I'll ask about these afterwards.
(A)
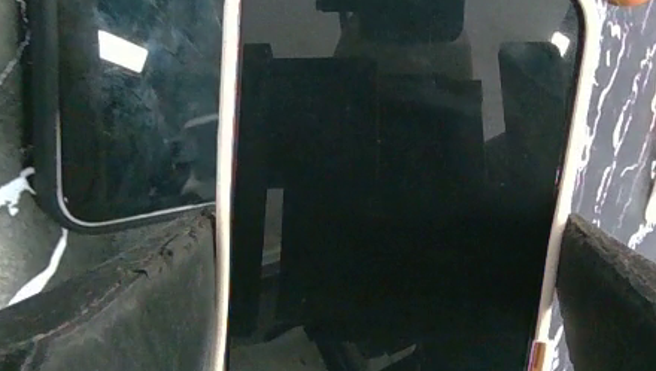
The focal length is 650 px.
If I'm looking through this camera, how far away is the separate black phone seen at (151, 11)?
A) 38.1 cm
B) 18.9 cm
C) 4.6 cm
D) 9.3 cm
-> B)
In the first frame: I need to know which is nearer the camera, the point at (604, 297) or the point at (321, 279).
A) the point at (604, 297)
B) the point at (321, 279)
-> A)
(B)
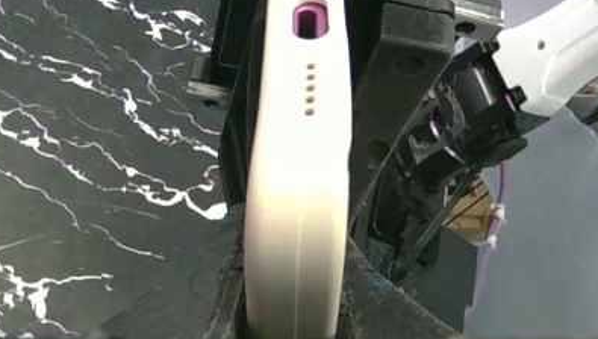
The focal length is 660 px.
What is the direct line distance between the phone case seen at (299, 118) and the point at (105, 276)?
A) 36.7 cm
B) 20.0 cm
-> A)
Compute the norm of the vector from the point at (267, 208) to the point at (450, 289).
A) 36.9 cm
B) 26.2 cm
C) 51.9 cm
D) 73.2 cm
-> C)
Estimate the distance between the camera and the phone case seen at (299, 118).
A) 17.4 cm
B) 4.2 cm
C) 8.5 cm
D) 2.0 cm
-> C)
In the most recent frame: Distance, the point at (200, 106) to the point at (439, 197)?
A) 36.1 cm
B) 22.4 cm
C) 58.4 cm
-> B)
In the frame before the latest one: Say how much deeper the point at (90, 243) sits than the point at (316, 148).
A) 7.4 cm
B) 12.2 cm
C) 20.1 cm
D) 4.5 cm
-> A)
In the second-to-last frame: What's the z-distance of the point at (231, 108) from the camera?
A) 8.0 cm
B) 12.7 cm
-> B)
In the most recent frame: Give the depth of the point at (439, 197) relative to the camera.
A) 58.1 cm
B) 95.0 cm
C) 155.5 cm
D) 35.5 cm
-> A)
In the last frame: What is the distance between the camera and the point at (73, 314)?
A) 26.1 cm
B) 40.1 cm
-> B)
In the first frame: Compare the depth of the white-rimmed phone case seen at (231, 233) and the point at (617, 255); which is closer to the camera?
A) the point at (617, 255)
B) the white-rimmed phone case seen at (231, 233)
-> A)
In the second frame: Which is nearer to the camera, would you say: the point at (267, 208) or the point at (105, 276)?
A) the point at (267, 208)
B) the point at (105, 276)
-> A)
